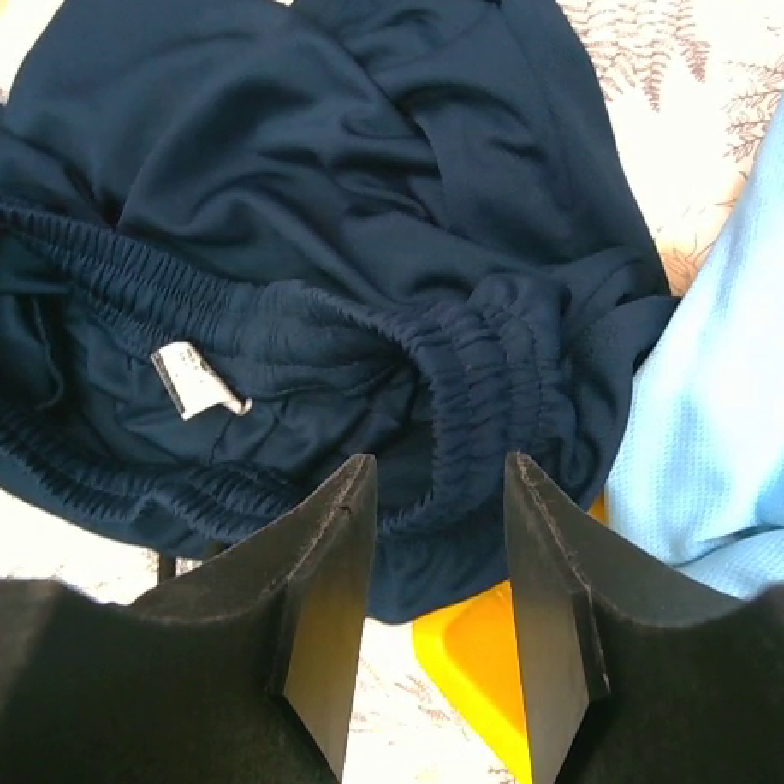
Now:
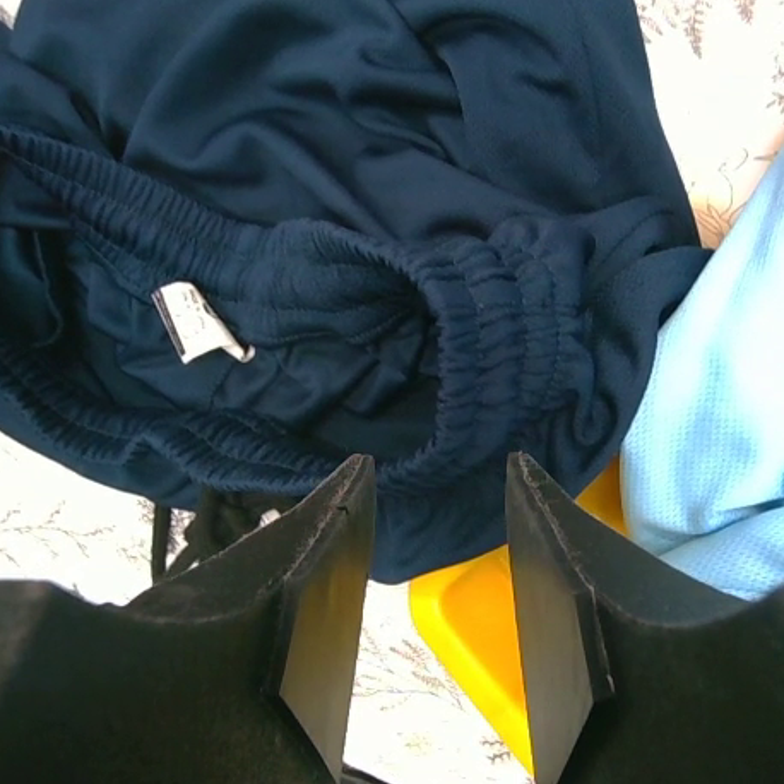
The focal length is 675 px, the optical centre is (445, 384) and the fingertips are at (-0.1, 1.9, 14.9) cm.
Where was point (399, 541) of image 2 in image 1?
[401, 583]
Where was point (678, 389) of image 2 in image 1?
[655, 430]
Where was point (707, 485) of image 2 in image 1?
[687, 517]
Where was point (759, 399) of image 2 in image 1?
[728, 437]
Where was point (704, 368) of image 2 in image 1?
[677, 410]
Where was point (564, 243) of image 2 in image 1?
[541, 300]
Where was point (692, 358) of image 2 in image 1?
[666, 401]
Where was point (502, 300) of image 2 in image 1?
[487, 360]
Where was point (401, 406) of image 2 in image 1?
[395, 450]
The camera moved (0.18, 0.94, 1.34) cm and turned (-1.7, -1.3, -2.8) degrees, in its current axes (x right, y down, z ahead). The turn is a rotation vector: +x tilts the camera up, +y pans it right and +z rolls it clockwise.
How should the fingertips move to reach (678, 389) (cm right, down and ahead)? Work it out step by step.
Same point in image 1: (655, 430)
Lens distortion: small
With the camera's turn undone = (655, 430) rotated by (1.7, 1.3, 2.8) degrees = (669, 421)
Shift in y = 421 - 389 = 32 px
Pixels from centre = 421 - 384 = 37 px
Depth = (focal length * move down - pixels from centre * move ahead) / shift = (675 * 0.94 - 37 * 1.34) / 32 = (634.5 - 49.58) / 32 = 584.92 / 32 = 18.3 cm
Right of the camera = (x - centre x) * depth / focal length = (678 - 445) * 18.3 / 675 = 6.3 cm
Down from the camera = (y - centre y) * depth / focal length = (389 - 384) * 18.3 / 675 = 0.1 cm
From the fingertips = (right, down, depth) - fingertips = (6.3, 0.1, 18.3) - (-0.1, 1.9, 14.9) = (6.4, -1.8, 3.4) cm
Would closing now pinch that exact spot? no
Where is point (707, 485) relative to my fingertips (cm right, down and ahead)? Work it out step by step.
Same point in image 1: (687, 517)
Lens distortion: small
With the camera's turn undone = (687, 517) rotated by (1.7, 1.3, 2.8) degrees = (697, 509)
Shift in y = 509 - 485 = 24 px
Pixels from centre = 509 - 384 = 125 px
Depth = (focal length * move down - pixels from centre * move ahead) / shift = (675 * 0.94 - 125 * 1.34) / 24 = (634.5 - 167.5) / 24 = 467 / 24 = 19.5 cm
Right of the camera = (x - centre x) * depth / focal length = (707 - 445) * 19.5 / 675 = 7.6 cm
Down from the camera = (y - centre y) * depth / focal length = (485 - 384) * 19.5 / 675 = 2.9 cm
From the fingertips = (right, down, depth) - fingertips = (7.6, 2.9, 19.5) - (-0.1, 1.9, 14.9) = (7.7, 1.0, 4.6) cm
Would closing now pinch that exact spot? no
